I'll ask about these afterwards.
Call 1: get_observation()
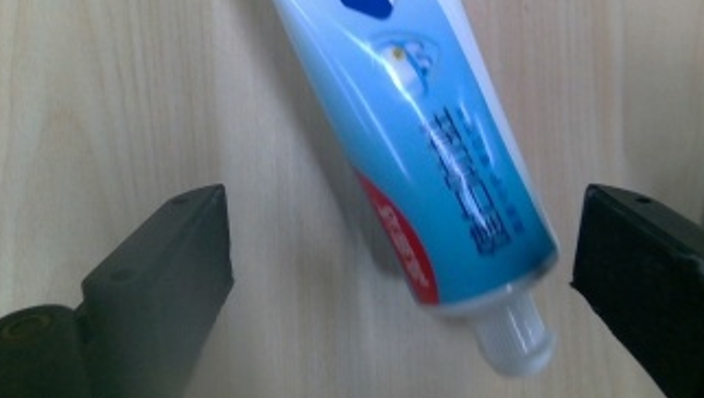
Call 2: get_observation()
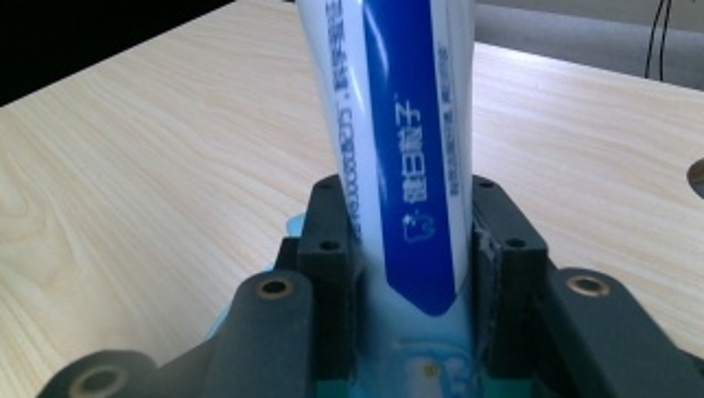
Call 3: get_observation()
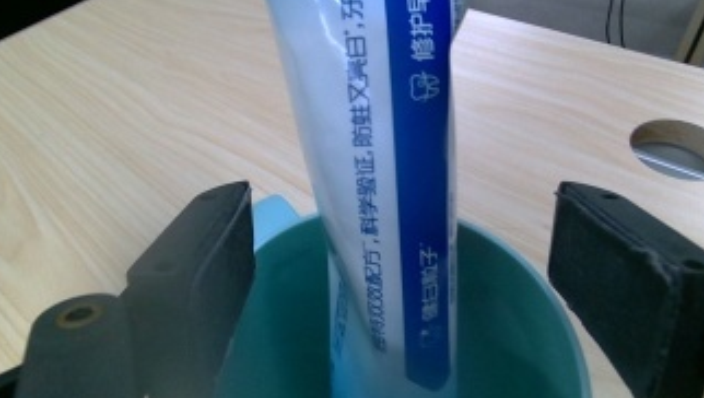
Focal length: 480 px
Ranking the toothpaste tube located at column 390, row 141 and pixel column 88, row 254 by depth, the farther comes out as pixel column 88, row 254.
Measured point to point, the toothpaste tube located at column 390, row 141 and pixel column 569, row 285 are 1.9 inches apart.
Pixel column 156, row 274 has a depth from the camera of 2.6 inches.
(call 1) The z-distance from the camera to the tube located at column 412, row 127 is 3.9 inches.
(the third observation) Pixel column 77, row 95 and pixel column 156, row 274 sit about 15.1 inches from each other.
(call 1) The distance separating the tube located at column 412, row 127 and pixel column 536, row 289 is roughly 3.0 inches.
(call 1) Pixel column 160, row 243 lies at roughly 2.8 inches from the camera.
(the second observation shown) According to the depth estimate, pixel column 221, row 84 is 16.9 inches from the camera.
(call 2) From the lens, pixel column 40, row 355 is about 9.3 inches away.
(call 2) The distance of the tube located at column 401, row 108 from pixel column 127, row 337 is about 8.5 inches.
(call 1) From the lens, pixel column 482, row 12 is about 5.4 inches away.
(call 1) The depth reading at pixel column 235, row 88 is 4.9 inches.
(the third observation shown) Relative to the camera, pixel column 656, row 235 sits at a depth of 3.0 inches.
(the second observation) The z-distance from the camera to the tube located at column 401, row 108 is 2.9 inches.
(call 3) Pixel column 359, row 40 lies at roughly 3.0 inches from the camera.
